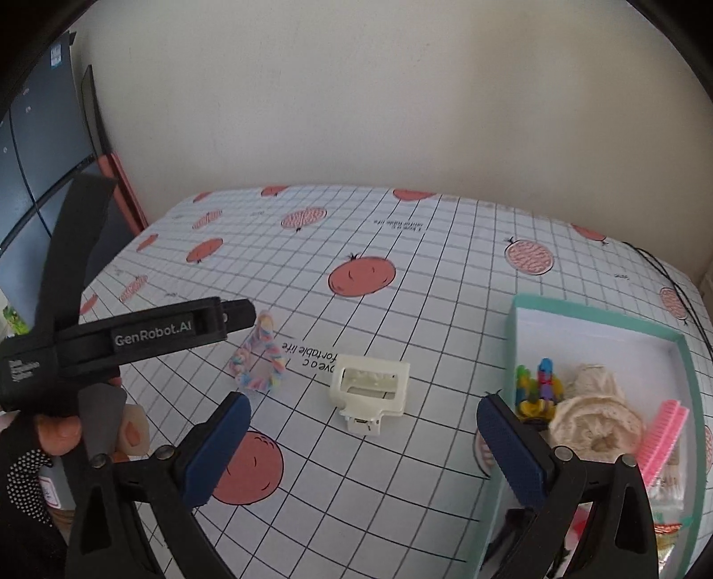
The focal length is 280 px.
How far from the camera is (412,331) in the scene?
0.22 metres

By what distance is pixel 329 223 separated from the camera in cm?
36.2

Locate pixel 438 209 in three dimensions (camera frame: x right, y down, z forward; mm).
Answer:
(107, -147, 353)

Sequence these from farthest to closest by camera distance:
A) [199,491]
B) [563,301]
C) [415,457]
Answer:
[563,301] > [415,457] > [199,491]

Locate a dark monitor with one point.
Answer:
(40,147)

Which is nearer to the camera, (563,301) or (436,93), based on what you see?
(563,301)

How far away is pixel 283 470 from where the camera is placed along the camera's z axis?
6.32 inches

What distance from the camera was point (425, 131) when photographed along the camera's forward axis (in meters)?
0.36

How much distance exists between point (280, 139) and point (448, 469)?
0.61 metres

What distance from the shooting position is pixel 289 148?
0.48 m

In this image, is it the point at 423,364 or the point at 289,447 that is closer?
the point at 289,447

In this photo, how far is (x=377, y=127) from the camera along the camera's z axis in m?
0.39

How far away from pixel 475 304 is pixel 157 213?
1385mm

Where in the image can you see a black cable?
[675,284]

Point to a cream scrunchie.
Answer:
(593, 419)

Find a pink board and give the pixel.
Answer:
[127, 187]

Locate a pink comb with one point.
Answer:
(666,437)

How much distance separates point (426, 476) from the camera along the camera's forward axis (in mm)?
147

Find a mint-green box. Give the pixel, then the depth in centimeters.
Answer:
(515, 321), 17.9 centimeters

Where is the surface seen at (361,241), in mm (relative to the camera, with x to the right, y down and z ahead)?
(0, -87, 321)

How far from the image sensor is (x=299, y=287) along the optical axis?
0.923ft

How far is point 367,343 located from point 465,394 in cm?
8.8

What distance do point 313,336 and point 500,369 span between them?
0.16m
